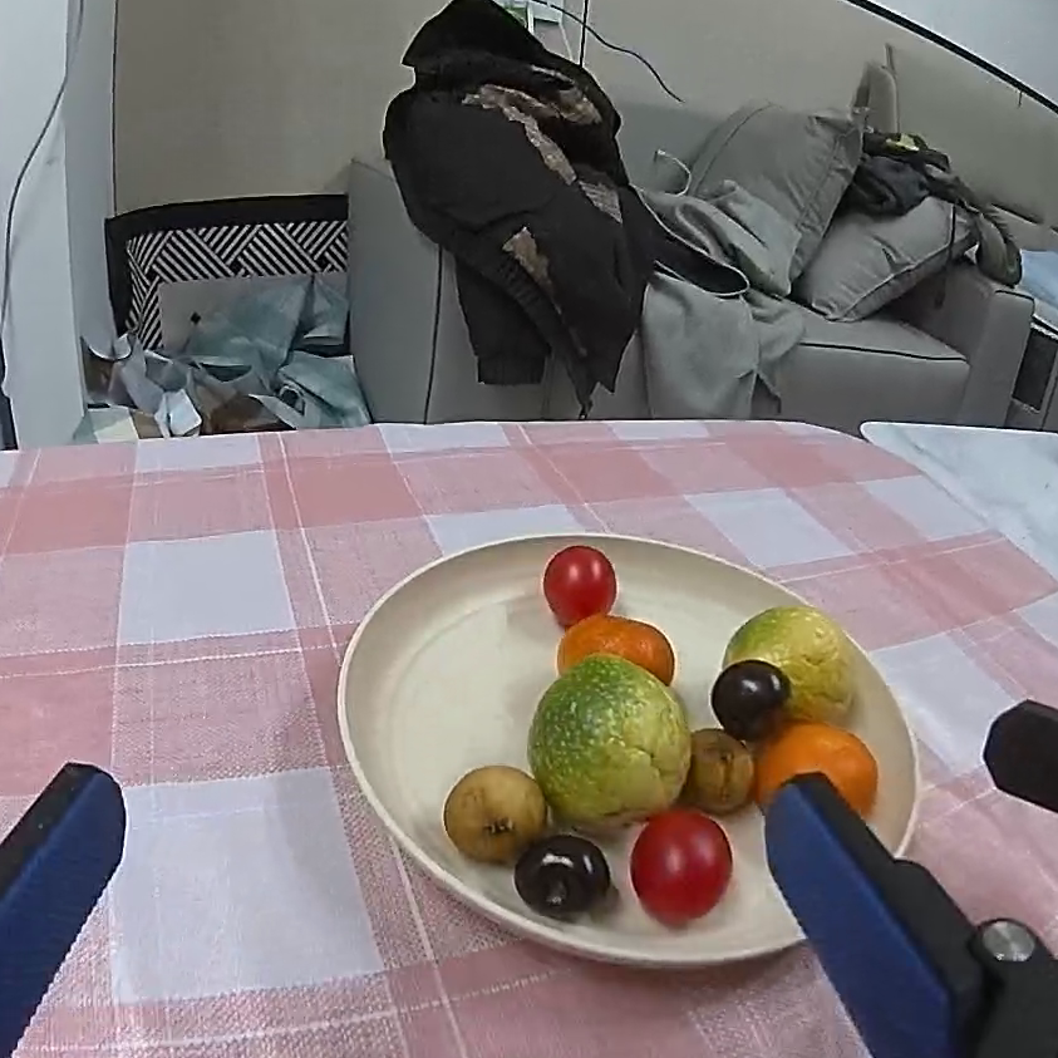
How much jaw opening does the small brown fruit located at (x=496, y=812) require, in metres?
Roughly 0.028 meters
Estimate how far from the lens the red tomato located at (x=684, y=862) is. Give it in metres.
Roughly 0.181 meters
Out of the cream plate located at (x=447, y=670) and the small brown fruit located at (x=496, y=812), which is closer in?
The small brown fruit
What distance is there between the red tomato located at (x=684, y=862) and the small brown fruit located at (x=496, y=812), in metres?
Roughly 0.052 meters
